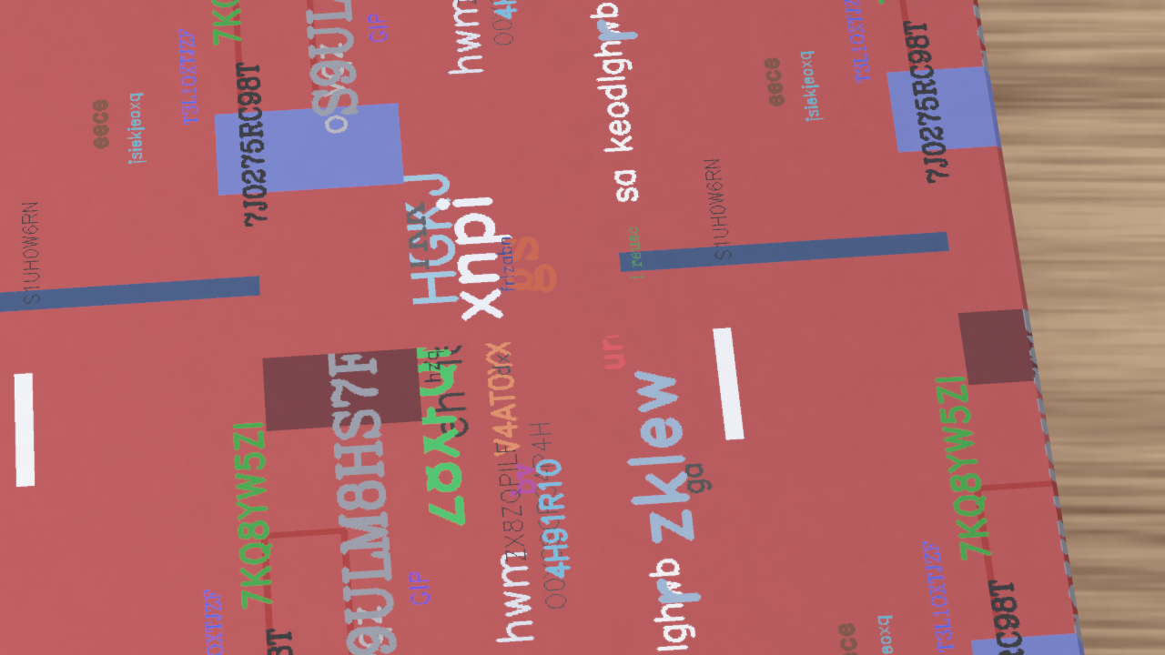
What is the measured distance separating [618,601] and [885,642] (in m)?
0.038

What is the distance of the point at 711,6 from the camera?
77.3 centimetres

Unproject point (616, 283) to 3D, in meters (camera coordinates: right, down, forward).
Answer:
(0.005, -0.006, 0.742)

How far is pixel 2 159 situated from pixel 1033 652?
0.172 m

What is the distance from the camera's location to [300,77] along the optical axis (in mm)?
765

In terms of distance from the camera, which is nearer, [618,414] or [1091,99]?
[618,414]

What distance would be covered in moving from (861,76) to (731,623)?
100 mm

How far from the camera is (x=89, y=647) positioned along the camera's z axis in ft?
2.315

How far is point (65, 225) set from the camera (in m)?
0.748

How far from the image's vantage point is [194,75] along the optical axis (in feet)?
2.509

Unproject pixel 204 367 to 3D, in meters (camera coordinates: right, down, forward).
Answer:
(-0.055, 0.006, 0.734)

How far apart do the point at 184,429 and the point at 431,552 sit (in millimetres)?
41

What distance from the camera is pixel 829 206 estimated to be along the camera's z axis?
2.463ft

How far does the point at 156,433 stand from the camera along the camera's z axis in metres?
0.727

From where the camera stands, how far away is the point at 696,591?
2.334ft

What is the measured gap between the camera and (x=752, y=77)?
0.765m

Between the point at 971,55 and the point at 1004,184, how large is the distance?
0.081 feet

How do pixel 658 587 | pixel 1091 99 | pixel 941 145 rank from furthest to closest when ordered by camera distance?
pixel 1091 99
pixel 941 145
pixel 658 587

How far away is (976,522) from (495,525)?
0.223ft

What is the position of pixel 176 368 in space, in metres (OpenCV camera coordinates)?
(-0.059, 0.006, 0.733)

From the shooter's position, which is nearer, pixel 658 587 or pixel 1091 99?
pixel 658 587

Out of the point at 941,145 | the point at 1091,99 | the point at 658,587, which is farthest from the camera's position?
the point at 1091,99
